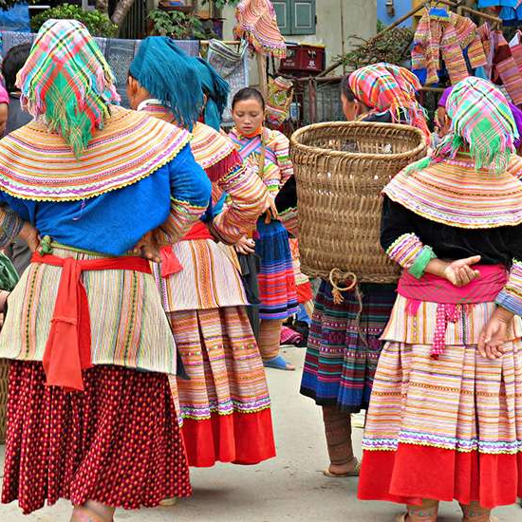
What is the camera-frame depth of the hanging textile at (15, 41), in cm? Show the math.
Opposite edges: (0, 34), (35, 34)
True size across the view ≈ 30.6 cm
Size in pixels = 35 - 0 = 35 px
Focal length ≈ 1050 px
Distance = focal length * true size / size in pixels = 1050 * 30.6 / 35 = 918.0 cm
